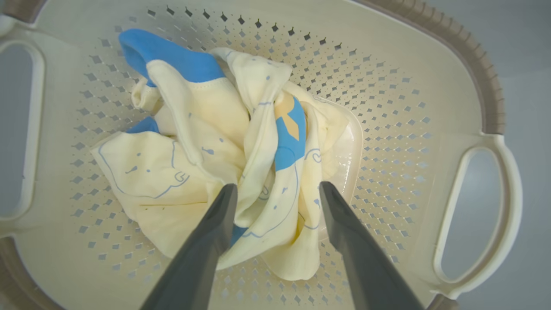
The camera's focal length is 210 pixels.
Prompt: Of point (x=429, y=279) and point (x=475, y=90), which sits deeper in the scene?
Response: point (x=429, y=279)

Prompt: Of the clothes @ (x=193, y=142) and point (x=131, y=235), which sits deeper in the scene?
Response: point (x=131, y=235)

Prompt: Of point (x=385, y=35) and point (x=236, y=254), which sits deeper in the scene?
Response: point (x=236, y=254)

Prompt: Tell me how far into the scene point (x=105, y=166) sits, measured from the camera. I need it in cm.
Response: 15.4 cm

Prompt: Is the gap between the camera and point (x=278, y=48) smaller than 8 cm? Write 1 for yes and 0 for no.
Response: 0

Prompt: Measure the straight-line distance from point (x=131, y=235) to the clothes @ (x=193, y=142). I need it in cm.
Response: 11.9 cm

